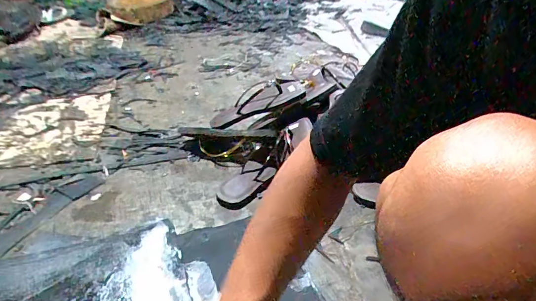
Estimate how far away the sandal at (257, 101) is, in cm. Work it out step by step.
Edge pixels: (209, 123), (304, 87)
Real span ≈ 24.6 cm
Span in the image = √((304 − 209)² + (123 − 87)²) = 102 px
Focal length ≈ 360 px
Depth = focal length × real span ÷ span in the image = 360 × 24.6 ÷ 102 = 86.8 cm
